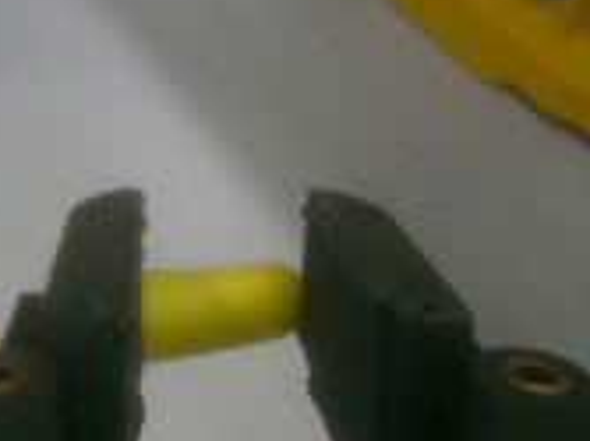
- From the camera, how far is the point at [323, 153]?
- 23.8 centimeters
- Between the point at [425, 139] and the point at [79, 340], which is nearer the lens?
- The point at [79, 340]
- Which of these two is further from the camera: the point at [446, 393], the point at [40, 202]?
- The point at [40, 202]
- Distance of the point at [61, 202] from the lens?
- 21.5 centimeters
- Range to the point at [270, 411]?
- 19.1 centimeters
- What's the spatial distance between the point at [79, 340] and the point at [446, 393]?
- 3.3 centimeters
